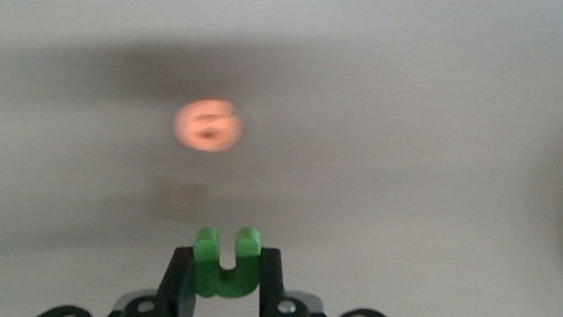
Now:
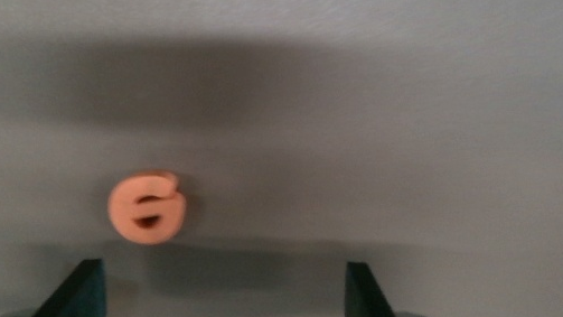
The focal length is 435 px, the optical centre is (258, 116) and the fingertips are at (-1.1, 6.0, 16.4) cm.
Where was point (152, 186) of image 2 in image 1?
[208, 107]
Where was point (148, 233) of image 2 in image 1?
[208, 142]
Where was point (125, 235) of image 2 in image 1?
[191, 146]
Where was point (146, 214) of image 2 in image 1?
[205, 128]
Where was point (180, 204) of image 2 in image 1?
[235, 120]
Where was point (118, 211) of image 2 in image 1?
[181, 129]
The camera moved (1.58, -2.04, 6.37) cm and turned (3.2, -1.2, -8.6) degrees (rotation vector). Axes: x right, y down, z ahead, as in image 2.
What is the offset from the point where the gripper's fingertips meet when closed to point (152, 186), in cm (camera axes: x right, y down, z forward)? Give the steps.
Same point in image 1: (208, 107)
Lens distortion: small
Corrected for the turn = (208, 107) rotated by (-3.2, 1.2, 8.6) degrees = (217, 125)
Disparity in x = 217 − 152 = 65 px
Pixels from centre = 217 − 258 = -41 px
Depth = (focal length × move right − pixels from centre × move ahead) ÷ disparity = (435 × 1.58 − (-41) × 6.37) ÷ 65 = (687.3 − (-261.17)) ÷ 65 = 948.47 ÷ 65 = 14.6 cm
Right of the camera = (x − centre x) × depth ÷ focal length = (152 − 258) × 14.6 ÷ 435 = -3.6 cm
Down from the camera = (y − centre y) × depth ÷ focal length = (186 − 116) × 14.6 ÷ 435 = 2.3 cm
From the fingertips = (right, down, depth) − fingertips = (-3.6, 2.3, 14.6) − (-1.1, 6.0, 16.4) = (-2.5, -3.7, -1.8) cm
If I closed now, would that point be between the fingertips? no
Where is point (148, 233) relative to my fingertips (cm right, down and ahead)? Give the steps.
Same point in image 1: (208, 142)
Lens distortion: small
Corrected for the turn = (208, 142) rotated by (-3.2, 1.2, 8.6) degrees = (212, 159)
Disparity in y = 159 − 233 = -74 px
Pixels from centre = 159 − 116 = 43 px
Depth = (focal length × move down − pixels from centre × move ahead) ÷ disparity = (435 × (-2.04) − 43 × 6.37) ÷ (-74) = (-887.4 − 273.91) ÷ (-74) = -1161.31 ÷ (-74) = 15.7 cm
Right of the camera = (x − centre x) × depth ÷ focal length = (148 − 258) × 15.7 ÷ 435 = -4.0 cm
Down from the camera = (y − centre y) × depth ÷ focal length = (233 − 116) × 15.7 ÷ 435 = 4.2 cm
From the fingertips = (right, down, depth) − fingertips = (-4.0, 4.2, 15.7) − (-1.1, 6.0, 16.4) = (-2.9, -1.8, -0.7) cm
If I closed now, would that point be between the fingertips? no
